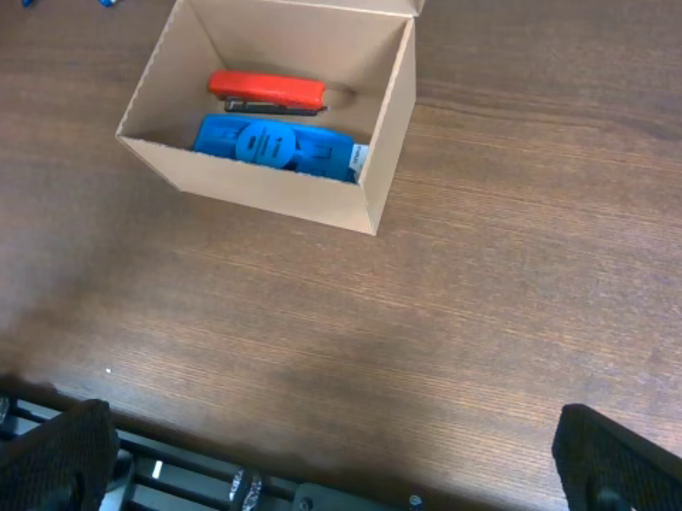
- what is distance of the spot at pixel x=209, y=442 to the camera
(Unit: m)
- 0.367 meters
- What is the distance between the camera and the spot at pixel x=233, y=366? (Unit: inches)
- 15.0 inches
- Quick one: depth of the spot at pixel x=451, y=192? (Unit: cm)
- 39.1 centimeters
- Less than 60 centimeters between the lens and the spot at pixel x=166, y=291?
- yep
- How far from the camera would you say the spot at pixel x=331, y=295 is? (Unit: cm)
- 38.4 centimeters
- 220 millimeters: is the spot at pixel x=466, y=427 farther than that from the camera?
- yep
